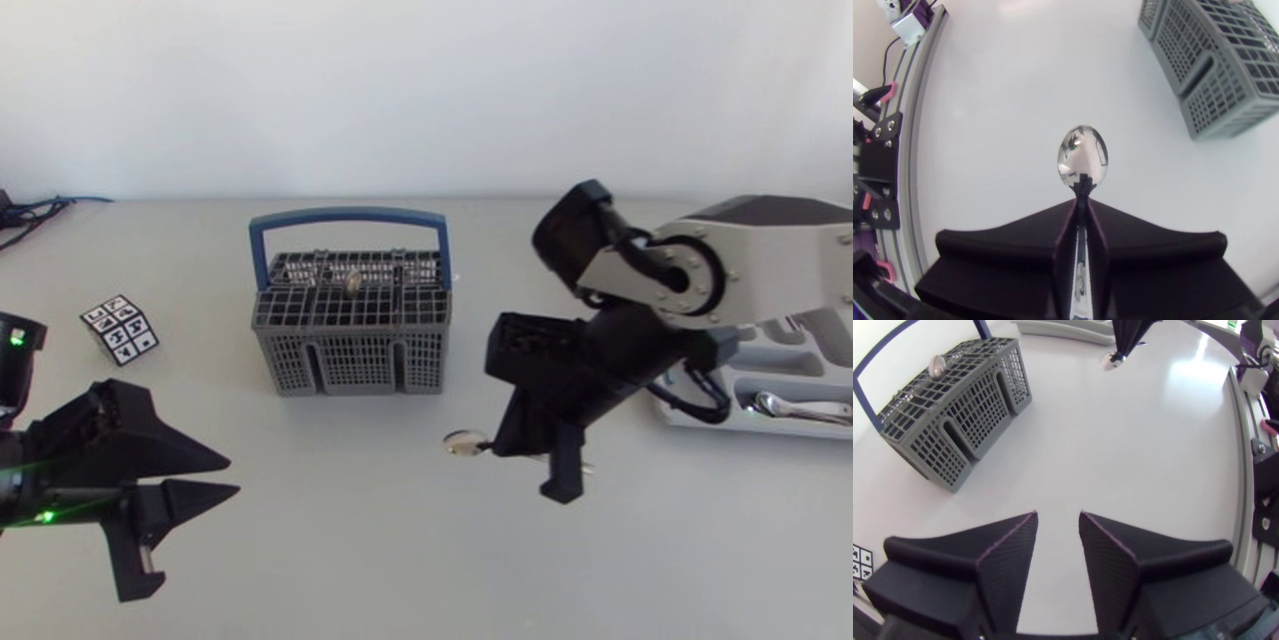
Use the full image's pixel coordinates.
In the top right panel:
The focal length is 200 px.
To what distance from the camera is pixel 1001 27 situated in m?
0.275

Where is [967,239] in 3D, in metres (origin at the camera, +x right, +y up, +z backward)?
(-0.025, -0.020, -0.043)

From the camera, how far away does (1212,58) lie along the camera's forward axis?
13.0cm

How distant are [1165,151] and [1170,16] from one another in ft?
0.525

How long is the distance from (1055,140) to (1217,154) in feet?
0.655

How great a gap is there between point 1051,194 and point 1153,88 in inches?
6.95

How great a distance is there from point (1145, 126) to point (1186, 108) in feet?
0.183

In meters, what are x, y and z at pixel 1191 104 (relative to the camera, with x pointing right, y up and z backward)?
(0.138, 0.061, -0.186)

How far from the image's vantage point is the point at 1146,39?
24.3 cm

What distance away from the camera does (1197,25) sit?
0.128 m

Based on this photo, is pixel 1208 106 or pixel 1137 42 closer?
pixel 1208 106

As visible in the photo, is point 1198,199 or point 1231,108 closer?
point 1231,108

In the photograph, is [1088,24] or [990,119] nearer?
[990,119]

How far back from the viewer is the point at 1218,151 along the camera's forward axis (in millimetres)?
199

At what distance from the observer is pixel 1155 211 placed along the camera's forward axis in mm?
194

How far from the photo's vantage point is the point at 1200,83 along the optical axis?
6.20 inches

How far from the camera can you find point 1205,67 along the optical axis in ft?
0.479
